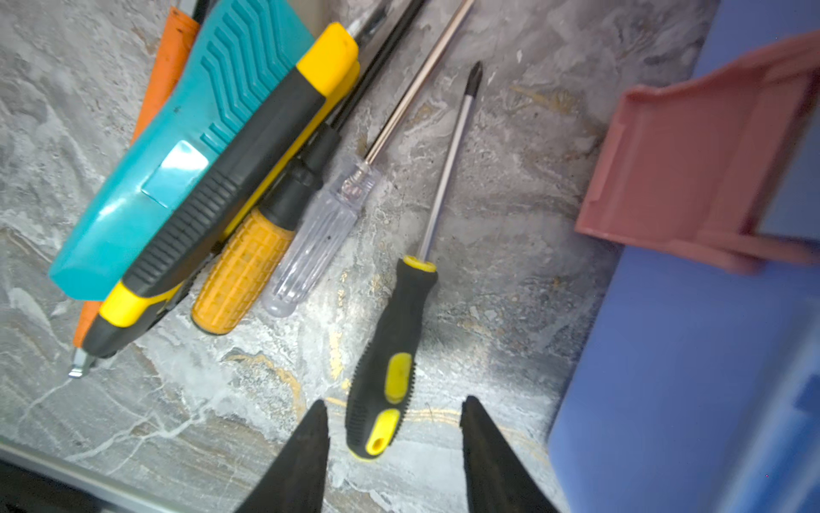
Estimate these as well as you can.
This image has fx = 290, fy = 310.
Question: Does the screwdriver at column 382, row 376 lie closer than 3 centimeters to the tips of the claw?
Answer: Yes.

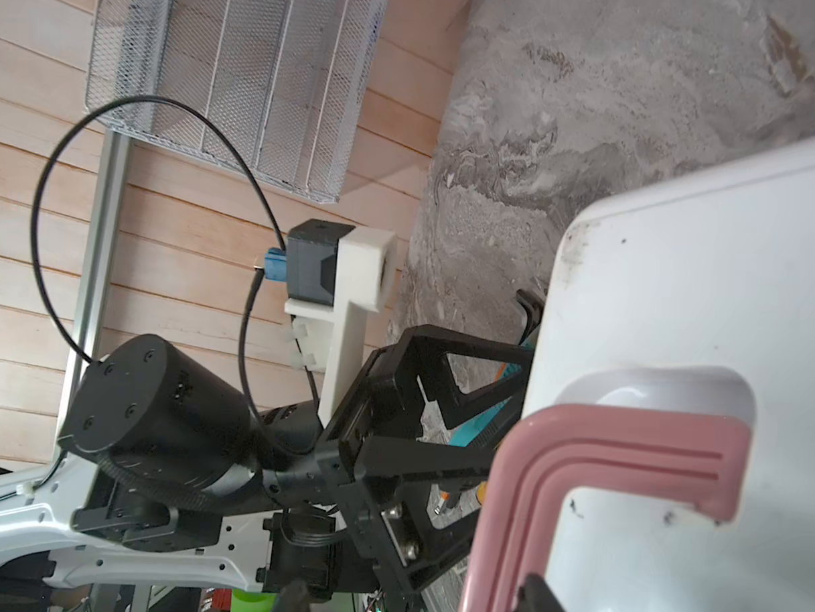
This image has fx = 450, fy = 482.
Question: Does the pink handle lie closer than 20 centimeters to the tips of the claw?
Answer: Yes.

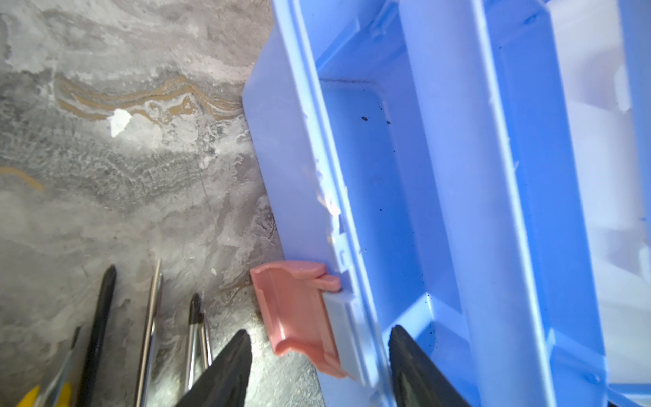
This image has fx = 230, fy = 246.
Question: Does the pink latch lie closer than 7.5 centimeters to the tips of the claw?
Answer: Yes.

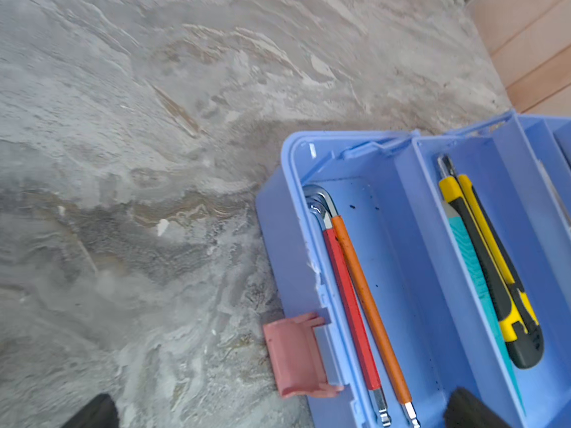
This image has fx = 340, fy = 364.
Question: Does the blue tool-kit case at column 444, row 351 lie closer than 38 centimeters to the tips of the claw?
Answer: Yes.

